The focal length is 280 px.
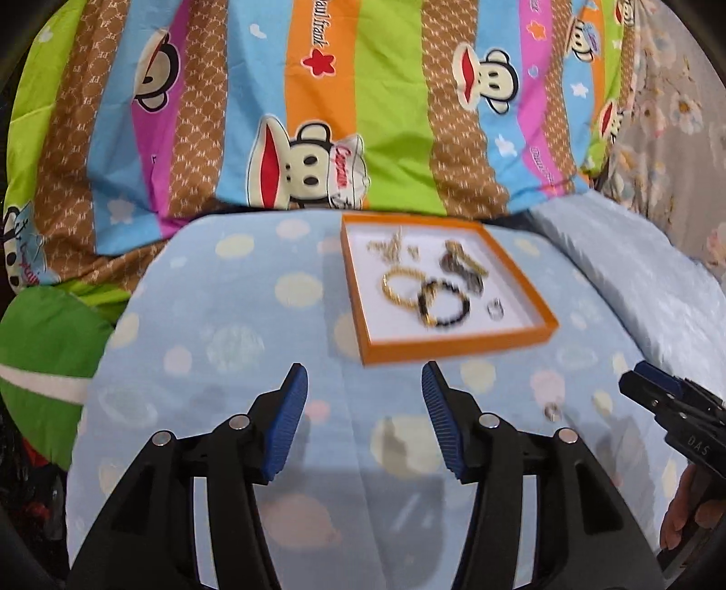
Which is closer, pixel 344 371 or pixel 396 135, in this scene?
pixel 344 371

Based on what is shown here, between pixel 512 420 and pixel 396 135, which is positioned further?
pixel 396 135

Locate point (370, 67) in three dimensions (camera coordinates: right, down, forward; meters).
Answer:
(0.015, -0.438, 0.410)

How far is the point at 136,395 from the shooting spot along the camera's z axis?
16.6cm

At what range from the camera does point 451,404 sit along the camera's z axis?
85 mm

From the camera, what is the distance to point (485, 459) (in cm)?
6.1

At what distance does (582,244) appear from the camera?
0.390 meters

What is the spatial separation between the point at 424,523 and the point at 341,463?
0.233 feet

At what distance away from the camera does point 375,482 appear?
155 millimetres

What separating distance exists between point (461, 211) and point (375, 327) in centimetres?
36.6

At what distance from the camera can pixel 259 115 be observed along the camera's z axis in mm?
368

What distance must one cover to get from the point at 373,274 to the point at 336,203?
0.194m

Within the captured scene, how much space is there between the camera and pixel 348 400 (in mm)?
199

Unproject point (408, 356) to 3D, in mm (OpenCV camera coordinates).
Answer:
(37, 49, 219)

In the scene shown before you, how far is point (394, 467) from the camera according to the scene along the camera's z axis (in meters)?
0.164

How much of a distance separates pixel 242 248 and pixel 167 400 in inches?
8.08

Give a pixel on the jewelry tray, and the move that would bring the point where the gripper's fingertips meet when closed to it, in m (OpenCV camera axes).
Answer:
(458, 350), offset (0.082, 0.012, 0.096)

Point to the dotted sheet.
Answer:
(236, 345)

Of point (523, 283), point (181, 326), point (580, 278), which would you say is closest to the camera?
point (181, 326)
